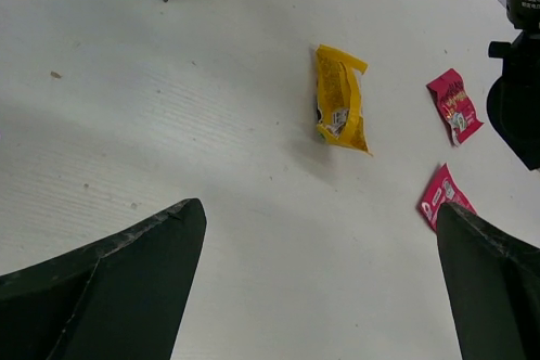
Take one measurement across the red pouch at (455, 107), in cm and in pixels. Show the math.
Real span ≈ 10.0 cm
Edge pixels: (442, 76), (469, 136)
Span in pixels = sqrt((469 - 442)^2 + (136 - 76)^2) = 66 px
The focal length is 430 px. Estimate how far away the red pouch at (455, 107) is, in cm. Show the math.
Depth = focal length * real span / span in pixels = 430 * 10.0 / 66 = 65.2 cm
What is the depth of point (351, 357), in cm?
41.9
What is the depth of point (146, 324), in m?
0.107
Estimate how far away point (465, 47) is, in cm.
70.2
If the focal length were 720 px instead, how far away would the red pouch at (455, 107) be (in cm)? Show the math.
Depth = focal length * real span / span in pixels = 720 * 10.0 / 66 = 109.1 cm
